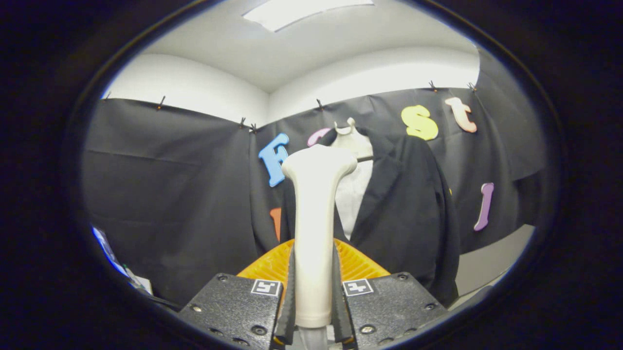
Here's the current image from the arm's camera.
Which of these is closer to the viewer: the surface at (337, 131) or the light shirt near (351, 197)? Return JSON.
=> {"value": "light shirt near (351, 197)"}
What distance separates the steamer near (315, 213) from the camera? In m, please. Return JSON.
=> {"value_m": 0.13}
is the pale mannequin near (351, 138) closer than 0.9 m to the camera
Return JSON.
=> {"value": true}
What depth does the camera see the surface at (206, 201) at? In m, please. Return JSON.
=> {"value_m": 0.68}
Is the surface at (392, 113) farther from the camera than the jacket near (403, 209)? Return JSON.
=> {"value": true}
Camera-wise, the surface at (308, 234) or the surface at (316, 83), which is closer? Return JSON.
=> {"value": "surface at (308, 234)"}
